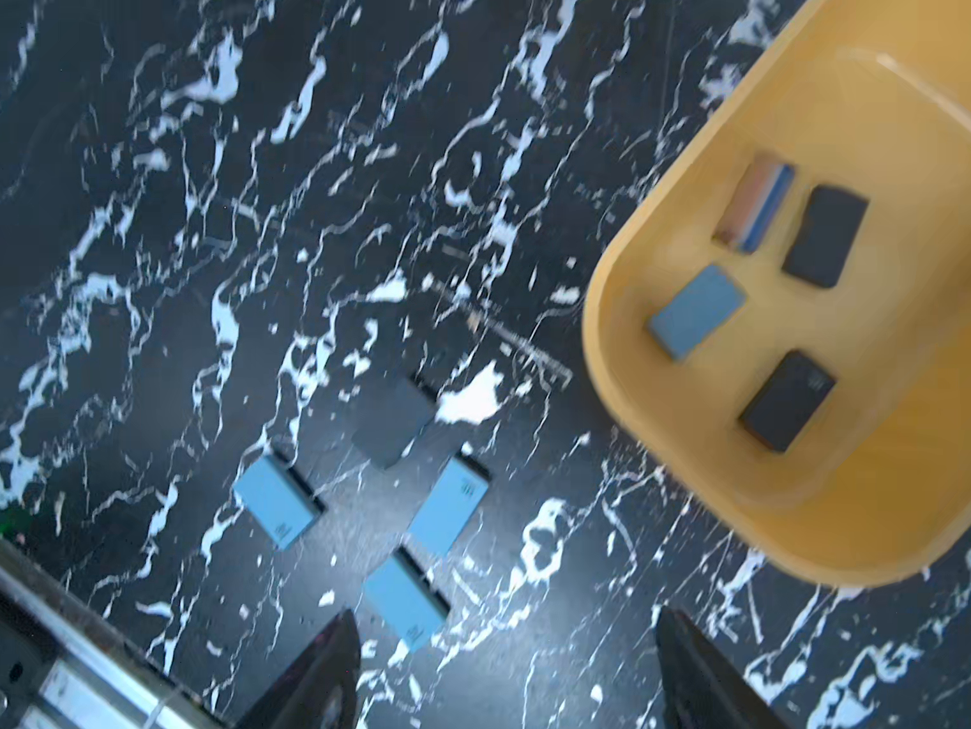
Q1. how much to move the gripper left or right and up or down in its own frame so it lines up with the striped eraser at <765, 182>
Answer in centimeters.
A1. right by 12.5 centimeters; up by 7.7 centimeters

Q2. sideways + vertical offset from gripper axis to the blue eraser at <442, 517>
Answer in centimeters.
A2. left by 3.8 centimeters; down by 7.1 centimeters

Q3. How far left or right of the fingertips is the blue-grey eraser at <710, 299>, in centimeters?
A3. right by 9.9 centimeters

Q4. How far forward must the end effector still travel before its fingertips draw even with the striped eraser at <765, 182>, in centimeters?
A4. 17.2 centimeters

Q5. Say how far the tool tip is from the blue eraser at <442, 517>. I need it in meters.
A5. 0.138 meters

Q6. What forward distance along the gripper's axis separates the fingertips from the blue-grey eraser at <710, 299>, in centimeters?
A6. 15.2 centimeters

